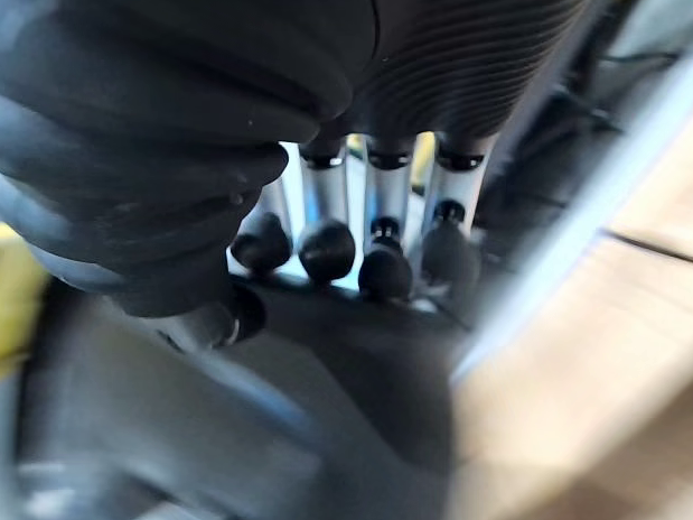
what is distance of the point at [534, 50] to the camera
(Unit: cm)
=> around 6.4 centimeters
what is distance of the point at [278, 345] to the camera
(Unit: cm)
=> around 9.5 centimeters
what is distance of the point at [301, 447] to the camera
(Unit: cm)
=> around 9.0 centimeters
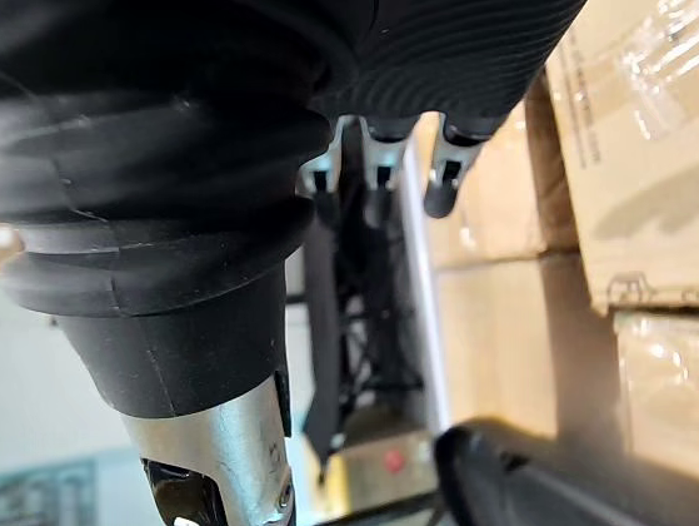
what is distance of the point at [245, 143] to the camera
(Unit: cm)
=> around 5.0 centimeters
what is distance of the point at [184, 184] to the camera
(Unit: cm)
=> around 4.8 centimeters
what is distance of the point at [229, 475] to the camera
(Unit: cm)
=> around 7.9 centimeters
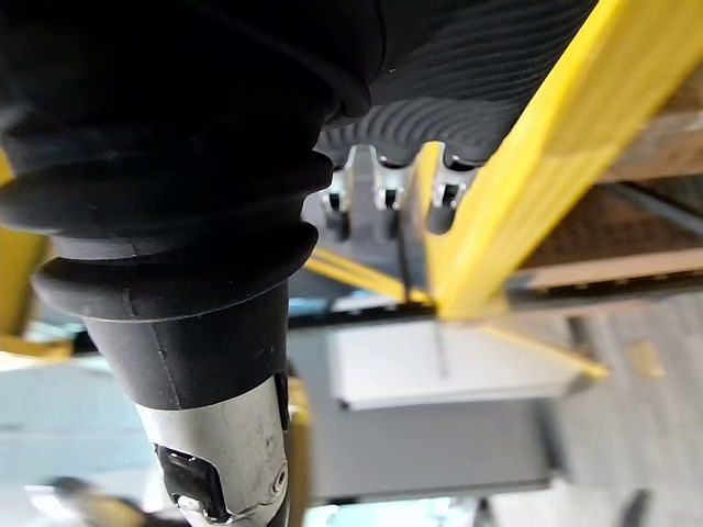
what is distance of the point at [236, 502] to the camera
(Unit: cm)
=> around 10.3 centimeters
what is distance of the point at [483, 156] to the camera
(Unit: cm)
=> around 11.8 centimeters
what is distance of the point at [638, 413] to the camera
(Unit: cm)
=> around 91.7 centimeters
